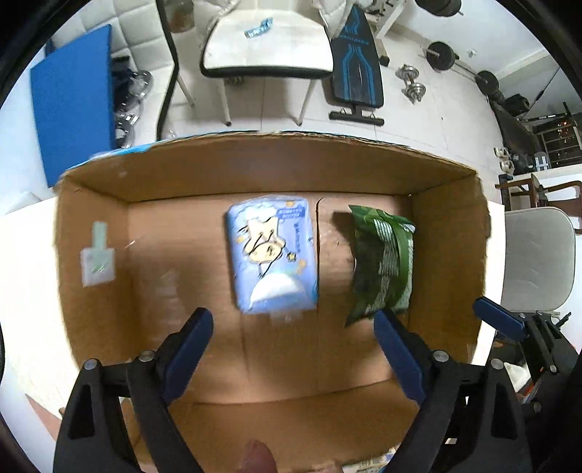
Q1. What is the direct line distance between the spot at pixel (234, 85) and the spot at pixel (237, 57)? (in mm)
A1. Approx. 397 millimetres

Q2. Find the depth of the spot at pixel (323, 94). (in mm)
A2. Approx. 961 millimetres

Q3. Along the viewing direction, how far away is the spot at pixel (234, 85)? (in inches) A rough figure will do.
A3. Approx. 35 inches

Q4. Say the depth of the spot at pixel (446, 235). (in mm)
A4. Approx. 197 millimetres

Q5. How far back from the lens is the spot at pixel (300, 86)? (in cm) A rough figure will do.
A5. Approx. 95 centimetres

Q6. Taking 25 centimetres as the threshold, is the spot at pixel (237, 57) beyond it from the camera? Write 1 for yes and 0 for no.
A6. 1

